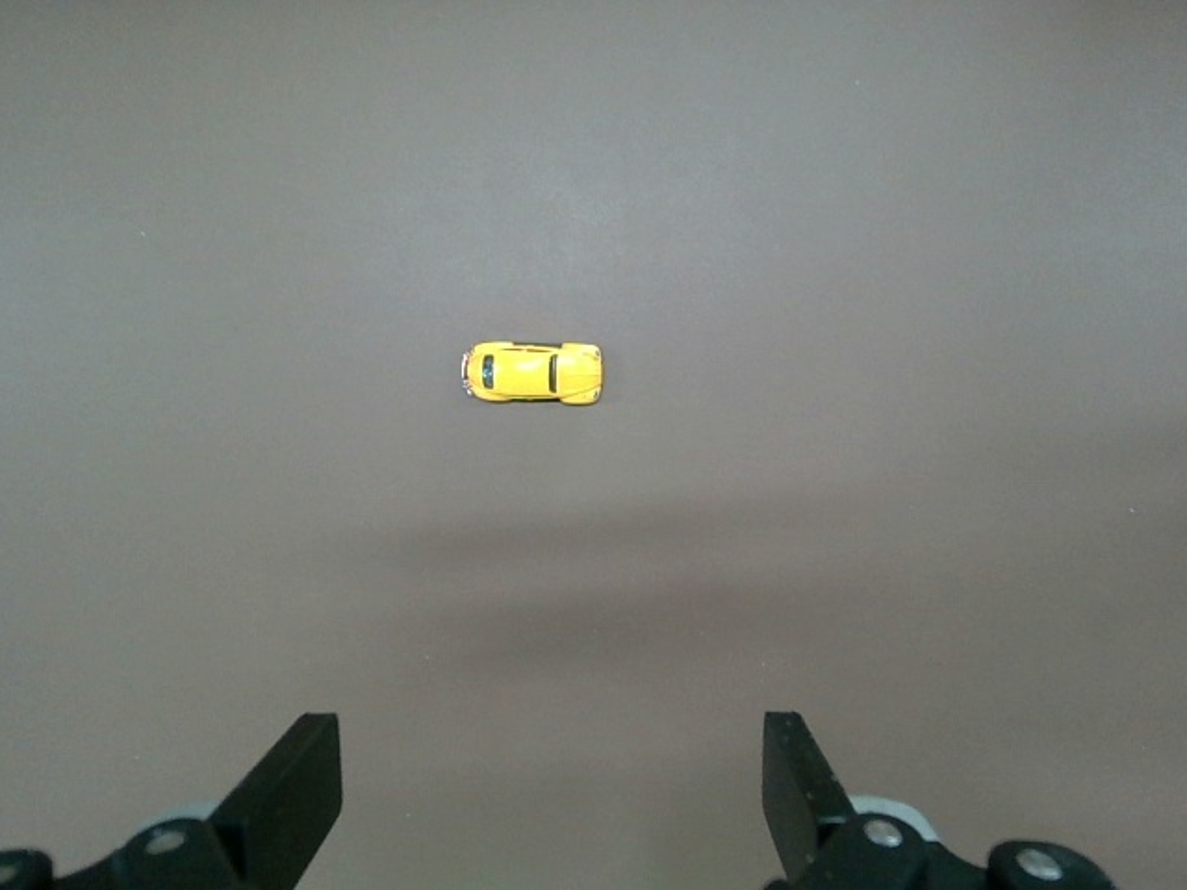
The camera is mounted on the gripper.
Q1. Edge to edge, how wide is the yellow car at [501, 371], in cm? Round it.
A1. The yellow car at [501, 371]: about 4 centimetres.

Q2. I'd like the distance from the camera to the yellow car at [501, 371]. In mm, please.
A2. About 553 millimetres from the camera.

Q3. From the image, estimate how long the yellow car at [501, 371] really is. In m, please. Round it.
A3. Somewhere around 0.11 metres.

